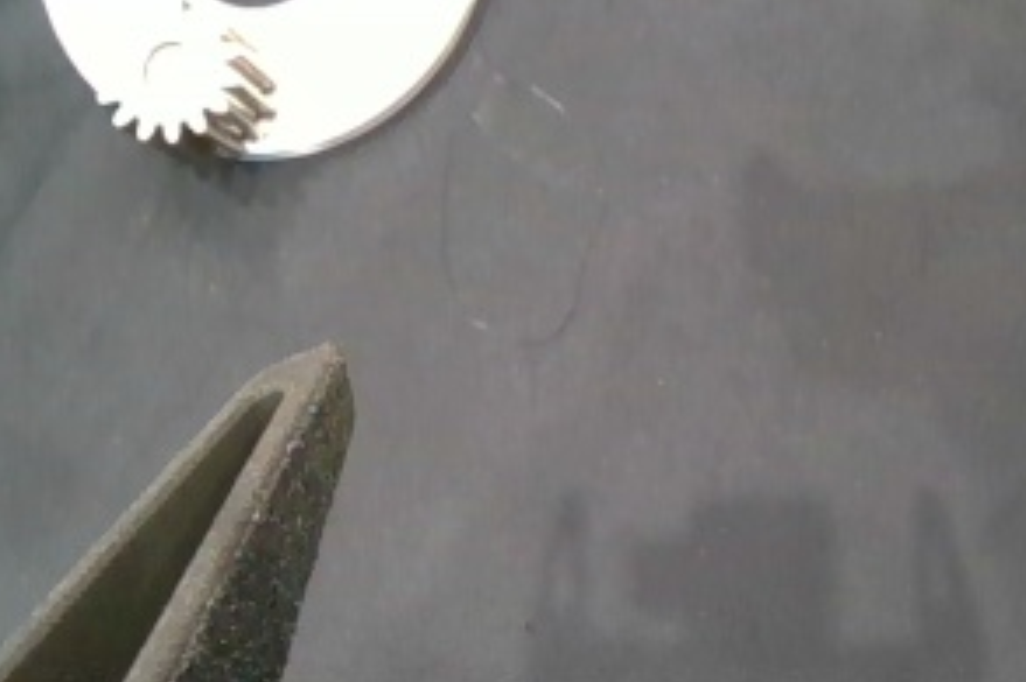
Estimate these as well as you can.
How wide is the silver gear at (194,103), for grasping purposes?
3.8 centimetres
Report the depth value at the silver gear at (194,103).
31.8 centimetres
